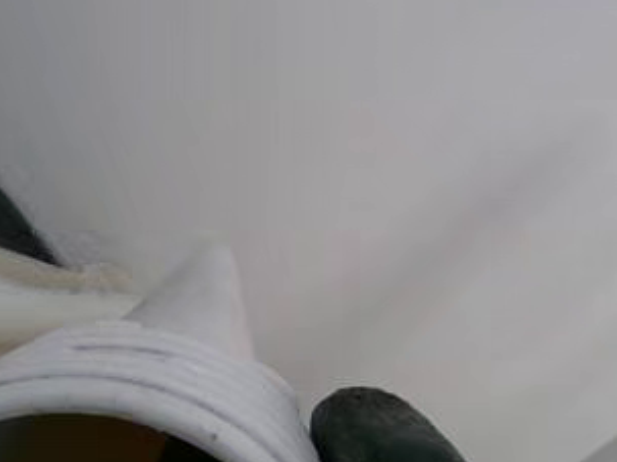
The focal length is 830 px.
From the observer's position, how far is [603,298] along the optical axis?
71.5 centimetres

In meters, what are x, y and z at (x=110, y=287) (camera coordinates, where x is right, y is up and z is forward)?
(-0.194, -0.056, 0.802)

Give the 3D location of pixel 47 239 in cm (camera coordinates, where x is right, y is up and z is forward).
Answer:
(-25.9, -0.8, 81.2)

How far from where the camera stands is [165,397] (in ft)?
0.22

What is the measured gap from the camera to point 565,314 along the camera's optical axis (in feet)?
2.39

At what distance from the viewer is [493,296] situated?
748mm

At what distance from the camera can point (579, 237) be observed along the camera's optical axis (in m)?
0.72

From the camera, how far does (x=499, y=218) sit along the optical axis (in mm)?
747

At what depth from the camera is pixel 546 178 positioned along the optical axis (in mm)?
738

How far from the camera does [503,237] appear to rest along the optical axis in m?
0.75

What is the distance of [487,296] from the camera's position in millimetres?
749
